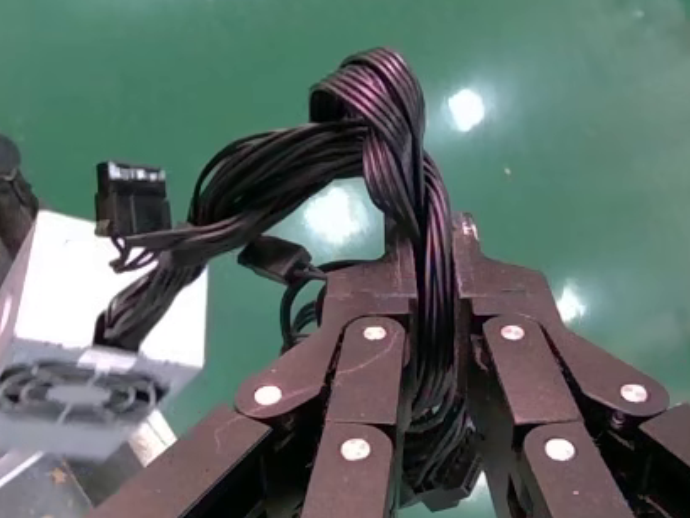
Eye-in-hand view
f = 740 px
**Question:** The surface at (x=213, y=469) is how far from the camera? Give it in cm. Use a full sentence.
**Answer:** Relative to the camera, the surface at (x=213, y=469) sits at a depth of 9.0cm.

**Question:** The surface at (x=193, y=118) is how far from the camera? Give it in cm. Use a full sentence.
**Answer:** Relative to the camera, the surface at (x=193, y=118) sits at a depth of 154.5cm.

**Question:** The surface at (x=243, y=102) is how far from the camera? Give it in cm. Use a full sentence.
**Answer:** Relative to the camera, the surface at (x=243, y=102) sits at a depth of 164.3cm.

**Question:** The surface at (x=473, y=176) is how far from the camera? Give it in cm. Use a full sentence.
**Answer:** Relative to the camera, the surface at (x=473, y=176) sits at a depth of 220.6cm.

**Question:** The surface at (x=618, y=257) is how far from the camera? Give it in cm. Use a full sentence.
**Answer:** Relative to the camera, the surface at (x=618, y=257) sits at a depth of 278.3cm.

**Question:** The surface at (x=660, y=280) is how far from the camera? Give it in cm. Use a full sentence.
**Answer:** Relative to the camera, the surface at (x=660, y=280) sits at a depth of 302.5cm.

